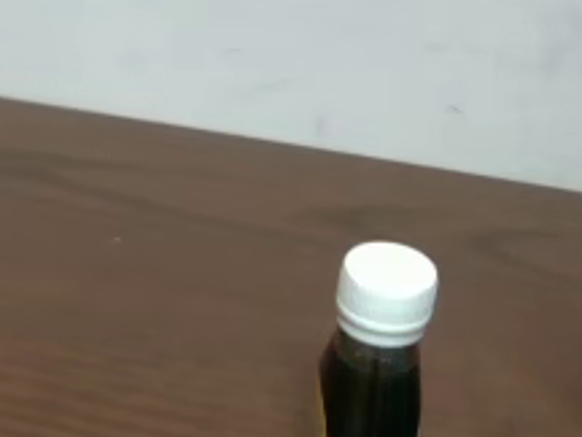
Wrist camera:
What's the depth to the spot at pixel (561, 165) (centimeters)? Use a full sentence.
In camera coordinates, the spot at pixel (561, 165) has a depth of 60.4cm.

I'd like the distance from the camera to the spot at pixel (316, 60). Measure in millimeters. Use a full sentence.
In camera coordinates, the spot at pixel (316, 60) has a depth of 601mm.

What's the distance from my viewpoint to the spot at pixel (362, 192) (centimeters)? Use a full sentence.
In this image, the depth of the spot at pixel (362, 192) is roughly 57.2cm.

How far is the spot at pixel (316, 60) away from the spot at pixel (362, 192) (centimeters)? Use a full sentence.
As the crow flies, the spot at pixel (316, 60) to the spot at pixel (362, 192) is 9.8cm.

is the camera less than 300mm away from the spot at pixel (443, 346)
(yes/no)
No

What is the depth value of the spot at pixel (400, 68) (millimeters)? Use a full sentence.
The depth of the spot at pixel (400, 68) is 594mm.

